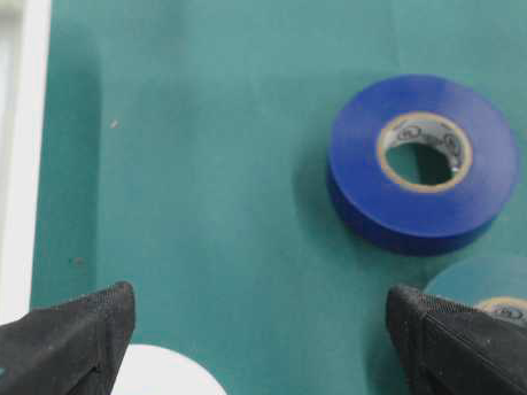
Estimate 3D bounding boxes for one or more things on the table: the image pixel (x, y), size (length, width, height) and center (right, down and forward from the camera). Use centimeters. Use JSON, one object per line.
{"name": "blue tape roll", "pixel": [397, 215], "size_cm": [7.5, 7.2, 1.7], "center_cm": [6.2, -1.2, 29.8]}

